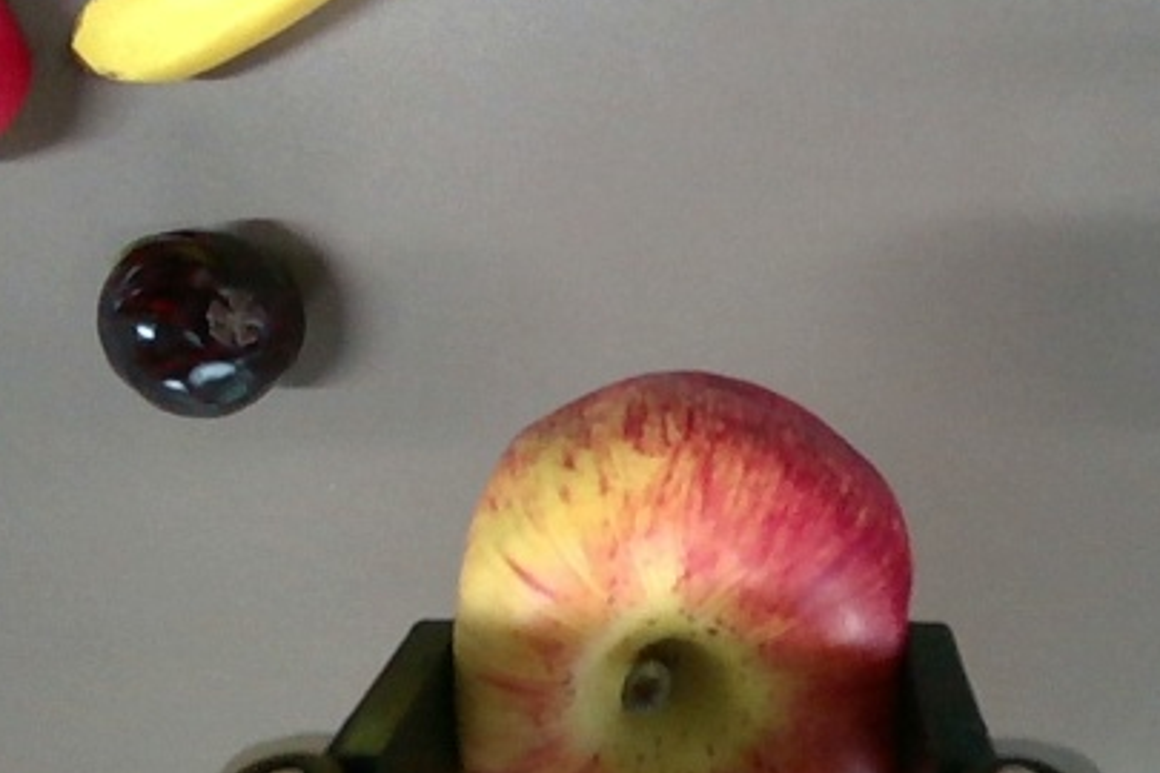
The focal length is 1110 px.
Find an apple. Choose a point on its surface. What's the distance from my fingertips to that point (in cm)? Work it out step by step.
Where the fingertips would meet: at (678, 709), depth: about 16.4 cm
Apple: at (680, 637), depth: about 14.3 cm
Ahead = object depth - fingertip depth = 14.3 - 16.4 = -2.1 cm
Right of the fingertips: about 0.2 cm
Down from the fingertips: about -1.8 cm
Total distance = sqrt(ahead^2 + right^2 + down^2) = sqrt((-2.1)^2 + 0.2^2 + (-1.8)^2) = 2.8 cm
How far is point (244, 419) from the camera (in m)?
0.41
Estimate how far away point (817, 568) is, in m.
0.14
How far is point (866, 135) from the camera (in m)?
0.36
